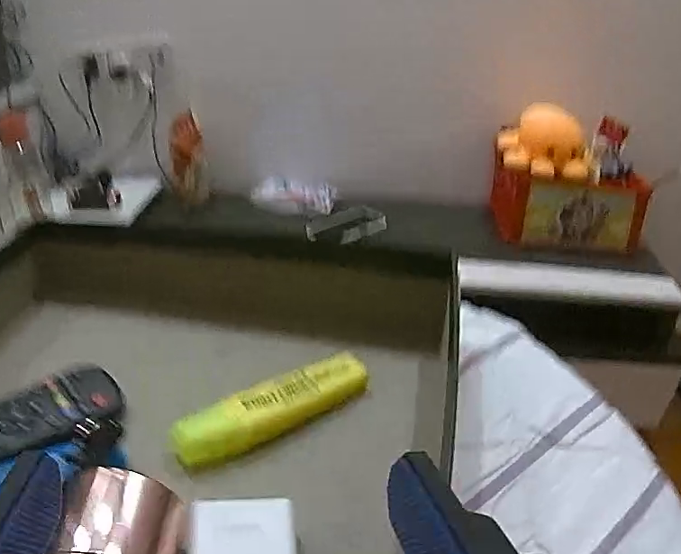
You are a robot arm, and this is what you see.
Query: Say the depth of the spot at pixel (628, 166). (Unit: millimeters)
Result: 1115 millimetres
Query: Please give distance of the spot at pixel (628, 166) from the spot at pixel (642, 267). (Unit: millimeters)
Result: 227 millimetres
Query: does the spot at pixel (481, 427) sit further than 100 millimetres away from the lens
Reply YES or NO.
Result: YES
